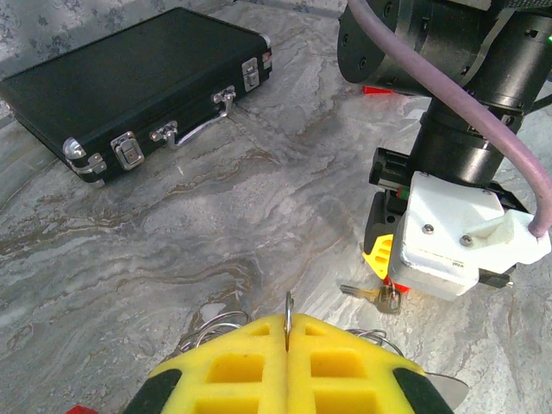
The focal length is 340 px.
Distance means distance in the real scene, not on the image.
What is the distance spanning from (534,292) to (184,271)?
1.024 feet

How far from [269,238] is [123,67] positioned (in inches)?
11.39

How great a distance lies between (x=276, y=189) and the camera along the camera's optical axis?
0.376 meters

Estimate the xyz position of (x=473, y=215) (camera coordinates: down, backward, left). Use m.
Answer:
(0.004, -0.187, -0.107)

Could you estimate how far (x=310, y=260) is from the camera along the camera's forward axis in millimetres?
319

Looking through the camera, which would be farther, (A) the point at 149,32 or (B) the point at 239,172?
(A) the point at 149,32

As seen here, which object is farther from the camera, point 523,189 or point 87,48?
point 87,48

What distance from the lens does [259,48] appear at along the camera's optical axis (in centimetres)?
45.0

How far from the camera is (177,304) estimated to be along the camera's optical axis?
0.296 metres

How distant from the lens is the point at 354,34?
182 mm

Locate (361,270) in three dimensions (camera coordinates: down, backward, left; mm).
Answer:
(58, -311, -75)

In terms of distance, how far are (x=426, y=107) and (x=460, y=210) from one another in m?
0.323

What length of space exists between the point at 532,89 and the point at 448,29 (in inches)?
2.60

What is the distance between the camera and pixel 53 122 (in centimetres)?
35.4

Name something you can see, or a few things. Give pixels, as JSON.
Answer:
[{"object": "keyring", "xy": [288, 312]}]

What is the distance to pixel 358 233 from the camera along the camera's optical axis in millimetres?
336

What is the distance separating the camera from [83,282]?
311 mm

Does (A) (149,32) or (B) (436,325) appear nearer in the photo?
(B) (436,325)
